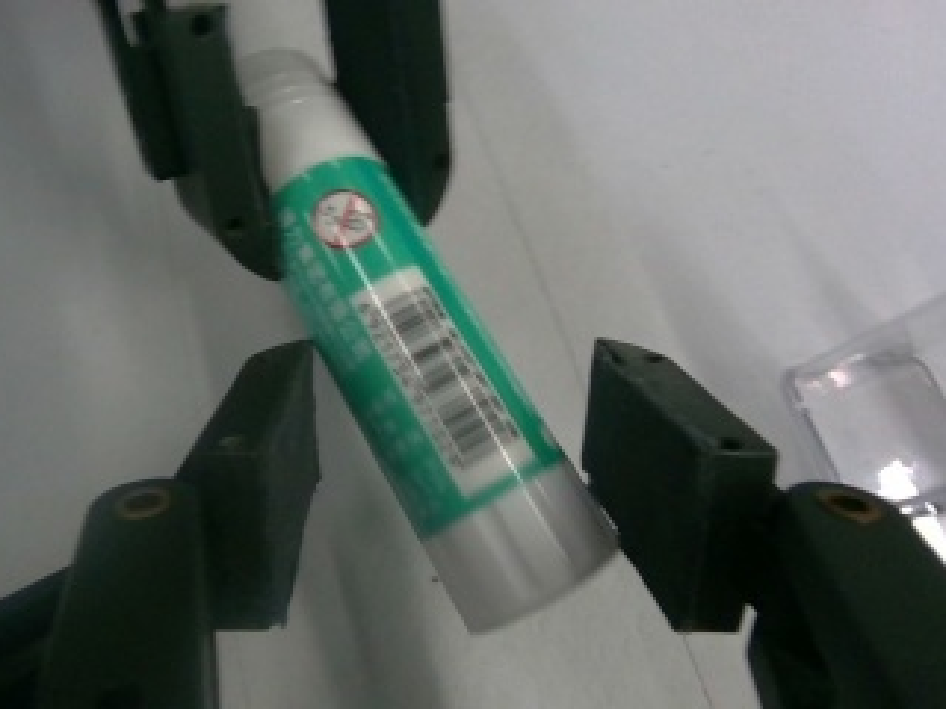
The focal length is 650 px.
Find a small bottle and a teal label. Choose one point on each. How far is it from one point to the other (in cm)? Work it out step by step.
Small bottle: pixel (515, 533), depth: about 8.5 cm
Teal label: pixel (453, 432), depth: about 8.8 cm
Offset across the image: about 1.5 cm
Depth offset = 8.8 - 8.5 = 0.3 cm
Distance = sqrt(offset across the image^2 + depth offset^2) = sqrt(1.5^2 + 0.3^2) = 1.5 cm
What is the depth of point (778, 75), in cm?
24.4
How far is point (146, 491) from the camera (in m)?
0.066
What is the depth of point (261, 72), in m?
0.108
